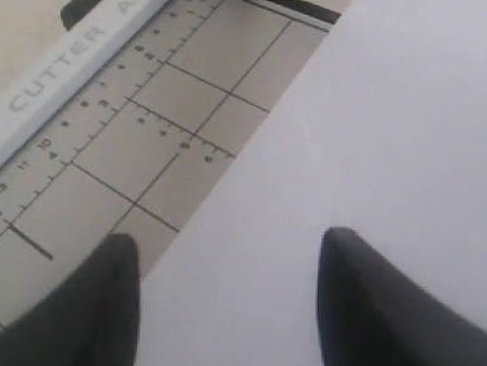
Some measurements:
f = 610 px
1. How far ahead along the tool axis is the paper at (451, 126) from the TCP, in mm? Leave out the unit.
80
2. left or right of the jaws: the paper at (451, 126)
right
